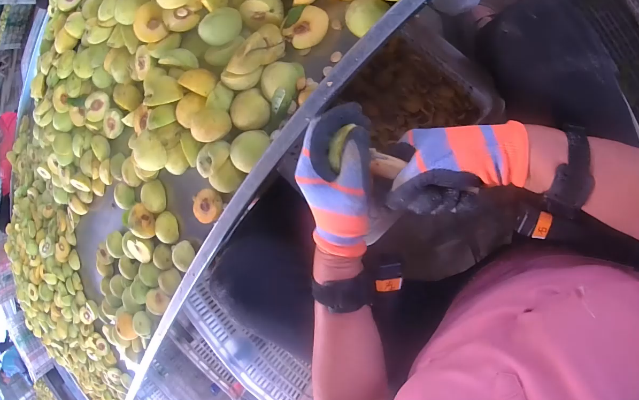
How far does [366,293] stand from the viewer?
34.1 cm

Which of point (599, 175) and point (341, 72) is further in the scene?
point (341, 72)

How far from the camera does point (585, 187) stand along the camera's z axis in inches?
8.29

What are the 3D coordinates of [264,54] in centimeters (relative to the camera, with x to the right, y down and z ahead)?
(-7.5, -18.3, 38.5)

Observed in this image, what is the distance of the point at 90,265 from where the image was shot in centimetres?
80.7

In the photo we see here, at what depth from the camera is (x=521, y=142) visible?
0.233m

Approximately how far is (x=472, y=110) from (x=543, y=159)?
484 mm

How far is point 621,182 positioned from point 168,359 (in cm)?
141.9

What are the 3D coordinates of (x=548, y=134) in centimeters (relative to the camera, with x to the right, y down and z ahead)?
(18.8, -5.9, 22.2)

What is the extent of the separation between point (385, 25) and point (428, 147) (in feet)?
0.493

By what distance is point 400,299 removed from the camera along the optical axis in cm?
35.0

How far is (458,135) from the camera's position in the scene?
0.257 meters

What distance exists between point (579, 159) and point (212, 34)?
0.435 meters

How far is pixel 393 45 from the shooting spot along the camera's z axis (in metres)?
0.655

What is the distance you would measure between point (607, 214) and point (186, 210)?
0.621 meters

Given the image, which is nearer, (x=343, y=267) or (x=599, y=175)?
(x=599, y=175)

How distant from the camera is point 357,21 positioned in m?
0.342

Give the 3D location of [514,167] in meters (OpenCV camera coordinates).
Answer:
(0.166, -0.030, 0.246)

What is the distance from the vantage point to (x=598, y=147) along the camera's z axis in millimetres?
202

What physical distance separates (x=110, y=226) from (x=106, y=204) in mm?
54
